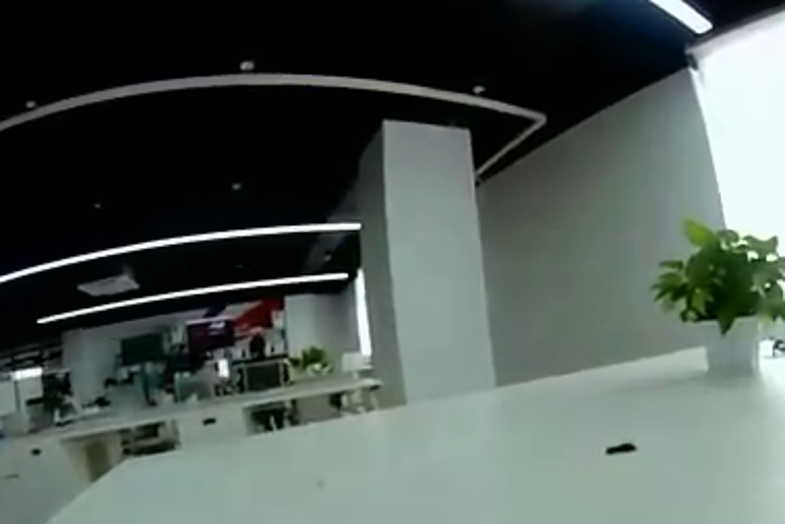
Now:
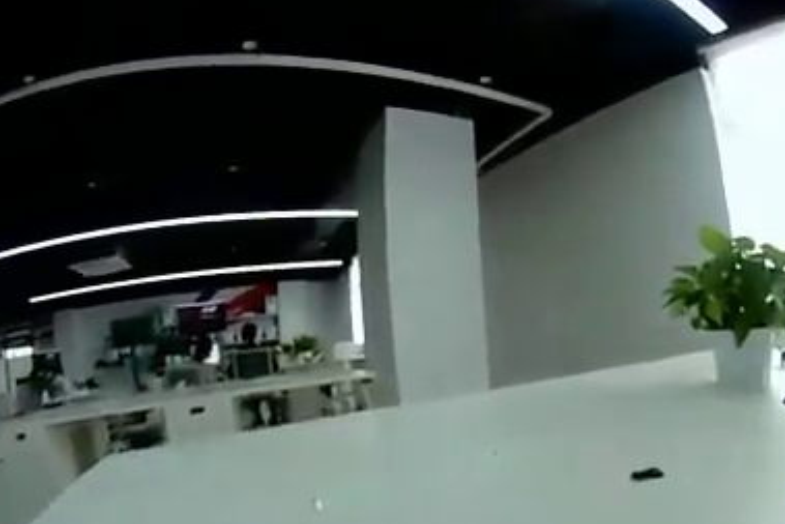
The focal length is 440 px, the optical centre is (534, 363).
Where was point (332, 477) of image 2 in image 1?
[336, 464]
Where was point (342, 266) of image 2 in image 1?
[348, 278]
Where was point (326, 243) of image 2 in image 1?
[330, 256]
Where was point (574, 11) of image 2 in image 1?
[562, 18]
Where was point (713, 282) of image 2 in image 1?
[699, 275]
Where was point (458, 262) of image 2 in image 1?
[460, 269]
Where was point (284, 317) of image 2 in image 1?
[292, 331]
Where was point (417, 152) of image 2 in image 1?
[415, 163]
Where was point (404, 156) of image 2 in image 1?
[403, 168]
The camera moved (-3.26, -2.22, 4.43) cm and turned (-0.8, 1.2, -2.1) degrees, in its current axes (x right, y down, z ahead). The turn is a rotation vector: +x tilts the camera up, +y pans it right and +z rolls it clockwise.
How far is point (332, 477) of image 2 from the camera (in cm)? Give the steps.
Same point in image 1: (336, 464)
Lens distortion: too large to triangulate
Estimated depth ≈ 47.4 cm
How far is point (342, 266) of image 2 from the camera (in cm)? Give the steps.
Same point in image 1: (348, 278)
Lens distortion: too large to triangulate
Estimated depth ≈ 479.2 cm
